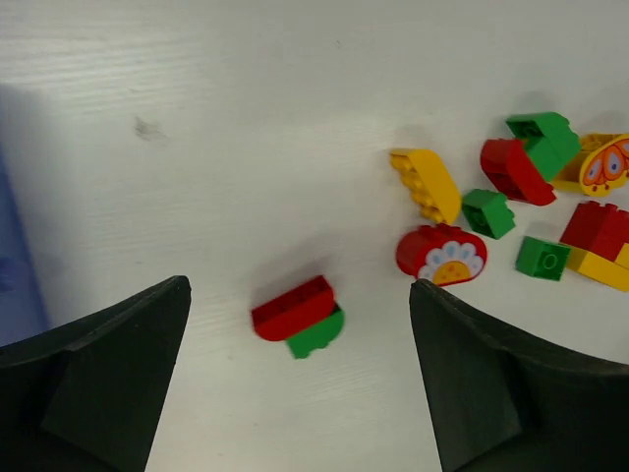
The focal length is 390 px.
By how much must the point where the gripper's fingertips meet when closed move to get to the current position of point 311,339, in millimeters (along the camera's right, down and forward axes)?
(6, 53, 127)

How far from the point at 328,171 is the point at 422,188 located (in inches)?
2.67

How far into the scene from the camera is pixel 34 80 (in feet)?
0.75

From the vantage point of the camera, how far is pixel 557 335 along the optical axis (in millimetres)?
371

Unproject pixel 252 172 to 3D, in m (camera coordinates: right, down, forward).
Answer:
(-0.041, -0.049, 0.269)

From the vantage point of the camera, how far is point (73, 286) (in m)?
0.26

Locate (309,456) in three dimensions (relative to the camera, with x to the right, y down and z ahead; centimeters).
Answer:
(-0.1, 19.2, 34.1)

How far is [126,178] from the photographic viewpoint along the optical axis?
0.827 ft

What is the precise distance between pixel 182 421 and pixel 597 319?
39.9 cm

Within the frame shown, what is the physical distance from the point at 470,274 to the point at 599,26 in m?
0.22

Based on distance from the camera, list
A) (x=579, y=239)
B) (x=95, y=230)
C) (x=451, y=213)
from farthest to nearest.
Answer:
(x=579, y=239)
(x=451, y=213)
(x=95, y=230)

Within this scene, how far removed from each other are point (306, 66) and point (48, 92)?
161 millimetres

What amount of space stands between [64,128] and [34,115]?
0.02 metres

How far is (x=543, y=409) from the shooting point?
0.207 feet

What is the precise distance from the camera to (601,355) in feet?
1.28

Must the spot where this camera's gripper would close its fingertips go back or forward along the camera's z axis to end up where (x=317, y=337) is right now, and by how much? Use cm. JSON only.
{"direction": "forward", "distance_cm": 12.8}

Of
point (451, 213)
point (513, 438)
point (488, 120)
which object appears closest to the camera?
point (513, 438)

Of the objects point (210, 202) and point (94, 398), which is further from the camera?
point (210, 202)

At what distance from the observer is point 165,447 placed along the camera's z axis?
308 millimetres

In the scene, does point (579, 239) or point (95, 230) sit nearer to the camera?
point (95, 230)

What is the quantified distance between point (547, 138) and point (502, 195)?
5.2 cm

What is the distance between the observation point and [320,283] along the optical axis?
0.29 metres

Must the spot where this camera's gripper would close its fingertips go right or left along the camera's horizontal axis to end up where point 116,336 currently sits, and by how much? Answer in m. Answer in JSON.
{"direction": "left", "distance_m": 0.042}

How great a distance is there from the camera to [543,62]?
0.30 meters

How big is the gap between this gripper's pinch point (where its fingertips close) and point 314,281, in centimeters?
14.5

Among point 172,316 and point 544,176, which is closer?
point 172,316

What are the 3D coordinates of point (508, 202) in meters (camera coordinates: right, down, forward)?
(0.167, -0.034, 0.321)
